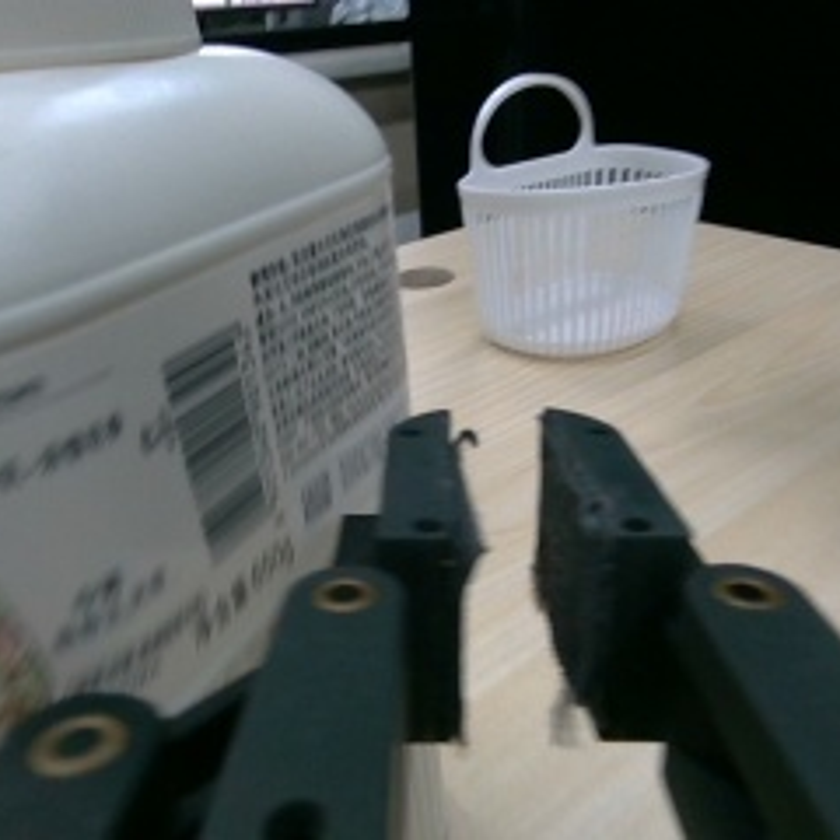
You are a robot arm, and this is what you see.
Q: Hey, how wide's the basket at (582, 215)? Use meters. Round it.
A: 0.13 meters.
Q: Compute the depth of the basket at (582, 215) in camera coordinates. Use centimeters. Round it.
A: 38 centimeters.
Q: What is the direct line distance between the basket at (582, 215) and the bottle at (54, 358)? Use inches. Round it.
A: 13 inches.
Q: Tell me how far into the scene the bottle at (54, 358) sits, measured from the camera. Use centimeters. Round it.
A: 8 centimeters.
